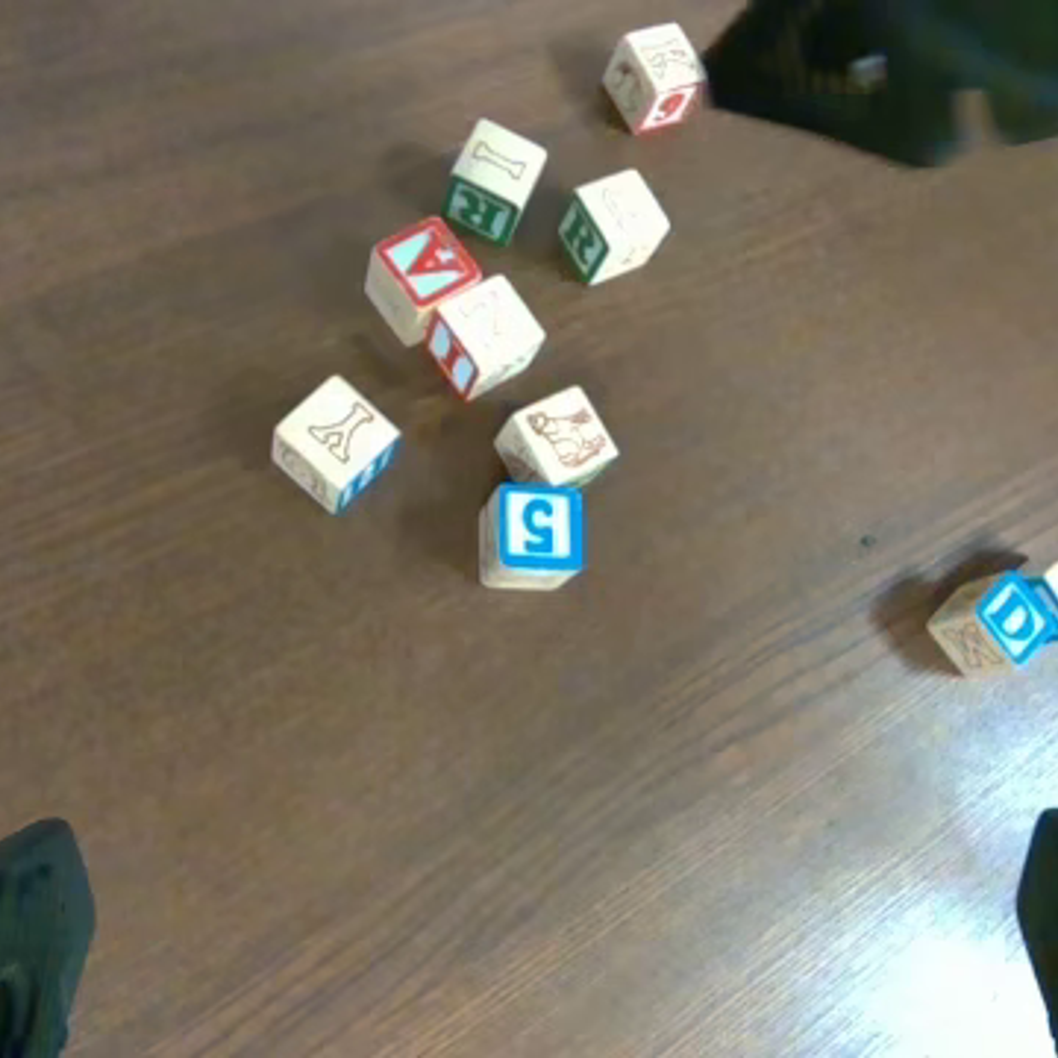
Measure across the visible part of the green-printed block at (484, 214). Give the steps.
True span ≈ 2.9 cm
Endpoints: (448, 196), (513, 229)
Apparent span = √((513 - 448)² + (229 - 196)²) = 73 px
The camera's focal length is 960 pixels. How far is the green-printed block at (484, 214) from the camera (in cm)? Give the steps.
Distance from the camera = focal length × true span / apparent span = 960 × 2.9 / 73 = 38.1 cm
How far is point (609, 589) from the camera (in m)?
0.365
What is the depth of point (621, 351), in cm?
39.7
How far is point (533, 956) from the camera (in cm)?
32.0
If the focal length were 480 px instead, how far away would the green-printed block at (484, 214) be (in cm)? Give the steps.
Distance from the camera = focal length × true span / apparent span = 480 × 2.9 / 73 = 19.1 cm
